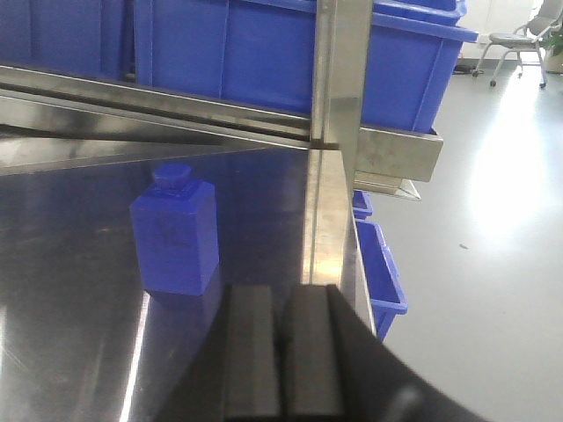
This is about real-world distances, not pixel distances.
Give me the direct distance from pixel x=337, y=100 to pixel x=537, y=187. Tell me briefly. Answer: About 2033 millimetres.
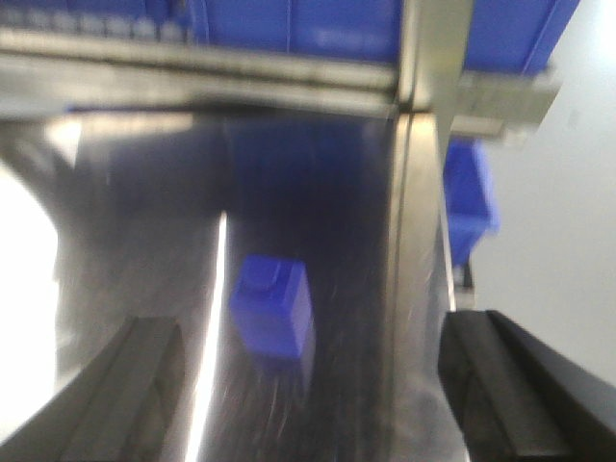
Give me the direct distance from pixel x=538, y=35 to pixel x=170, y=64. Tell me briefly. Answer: About 432 millimetres.
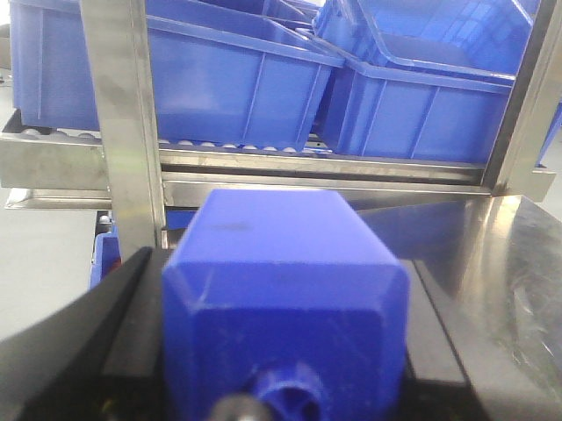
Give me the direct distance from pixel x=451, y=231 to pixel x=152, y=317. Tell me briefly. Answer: About 631 millimetres.
